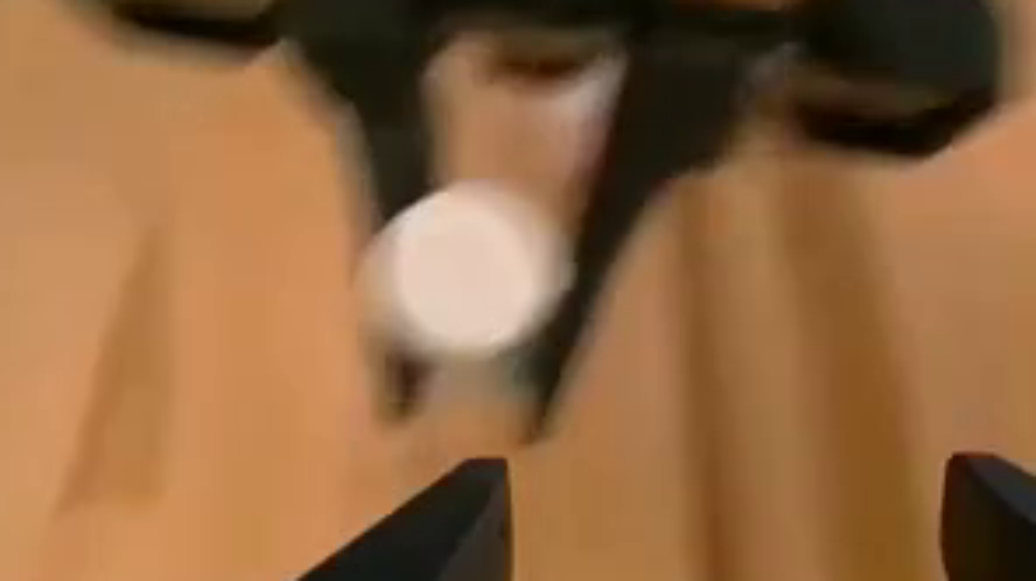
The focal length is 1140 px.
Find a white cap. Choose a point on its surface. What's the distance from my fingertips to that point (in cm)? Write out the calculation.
Where the fingertips would meet: pixel (749, 499), depth ≈ 10.9 cm
White cap: pixel (463, 271), depth ≈ 17.7 cm
Forward = object depth - fingertip depth = 17.7 - 10.9 = 6.8 cm
Right of the fingertips ≈ -3.8 cm
Down from the fingertips ≈ -2.4 cm
Straight-line distance = sqrt(forward^2 + right^2 + down^2) = sqrt(6.8^2 + (-3.8)^2 + (-2.4)^2) = 8.2 cm
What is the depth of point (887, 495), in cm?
41.9
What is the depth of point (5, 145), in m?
0.43
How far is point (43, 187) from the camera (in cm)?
42.4
